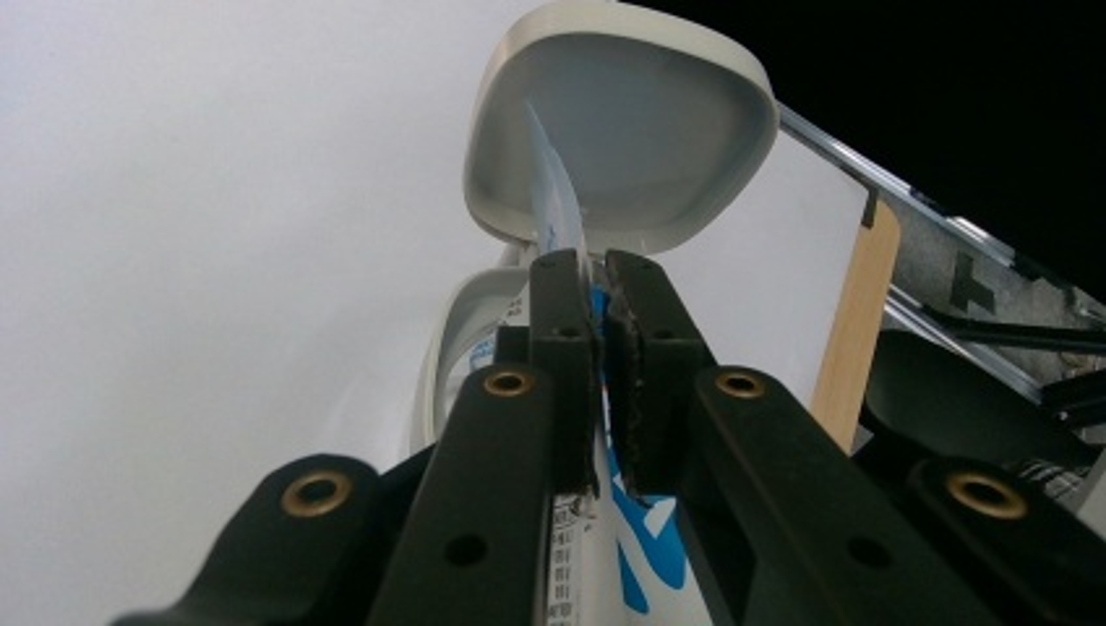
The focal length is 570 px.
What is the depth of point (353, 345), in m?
0.255
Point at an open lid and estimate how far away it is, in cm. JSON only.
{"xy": [627, 116], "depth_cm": 14.2}
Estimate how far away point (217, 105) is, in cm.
28.6
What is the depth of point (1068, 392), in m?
1.298
